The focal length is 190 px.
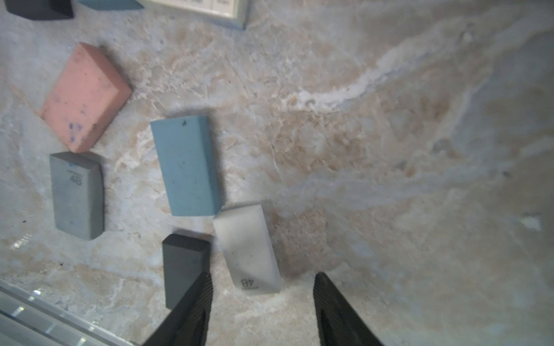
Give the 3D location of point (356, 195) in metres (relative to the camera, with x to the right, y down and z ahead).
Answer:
(0.042, 0.010, 0.089)

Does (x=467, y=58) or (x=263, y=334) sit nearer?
(x=467, y=58)

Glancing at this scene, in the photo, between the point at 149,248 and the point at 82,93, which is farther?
the point at 149,248

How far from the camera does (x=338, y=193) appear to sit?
0.297ft

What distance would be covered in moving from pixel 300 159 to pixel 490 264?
0.095m

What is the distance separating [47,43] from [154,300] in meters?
0.150

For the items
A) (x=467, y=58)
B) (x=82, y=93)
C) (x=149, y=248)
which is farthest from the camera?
(x=149, y=248)

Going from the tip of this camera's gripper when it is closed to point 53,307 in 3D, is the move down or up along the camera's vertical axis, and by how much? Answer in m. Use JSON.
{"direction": "down", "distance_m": 0.052}

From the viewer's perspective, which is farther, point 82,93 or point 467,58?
point 82,93

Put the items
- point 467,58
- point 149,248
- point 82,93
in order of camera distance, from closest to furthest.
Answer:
1. point 467,58
2. point 82,93
3. point 149,248

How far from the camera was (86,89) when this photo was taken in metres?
0.089

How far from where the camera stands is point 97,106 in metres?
0.090

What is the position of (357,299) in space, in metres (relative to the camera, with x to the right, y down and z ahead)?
(0.050, 0.063, 0.104)

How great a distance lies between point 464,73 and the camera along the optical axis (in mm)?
70

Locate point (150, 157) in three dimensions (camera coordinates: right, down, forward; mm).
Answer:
(-60, -8, 104)

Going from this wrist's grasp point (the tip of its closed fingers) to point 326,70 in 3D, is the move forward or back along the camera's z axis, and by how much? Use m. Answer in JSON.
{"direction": "back", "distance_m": 0.017}

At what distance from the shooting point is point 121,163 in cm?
10.8

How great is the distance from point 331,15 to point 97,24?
0.104 metres

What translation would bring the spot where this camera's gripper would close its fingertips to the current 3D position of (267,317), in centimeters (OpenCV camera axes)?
(0.1, 3.1, 2.3)

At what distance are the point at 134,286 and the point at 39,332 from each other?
0.132m

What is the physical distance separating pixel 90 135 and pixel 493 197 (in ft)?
0.604

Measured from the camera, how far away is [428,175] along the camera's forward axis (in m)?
0.082

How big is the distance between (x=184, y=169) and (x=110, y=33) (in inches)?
2.66

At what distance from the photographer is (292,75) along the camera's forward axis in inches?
3.17

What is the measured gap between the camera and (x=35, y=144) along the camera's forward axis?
116 mm

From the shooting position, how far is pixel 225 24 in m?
0.078

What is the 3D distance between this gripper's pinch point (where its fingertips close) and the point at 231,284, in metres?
0.032
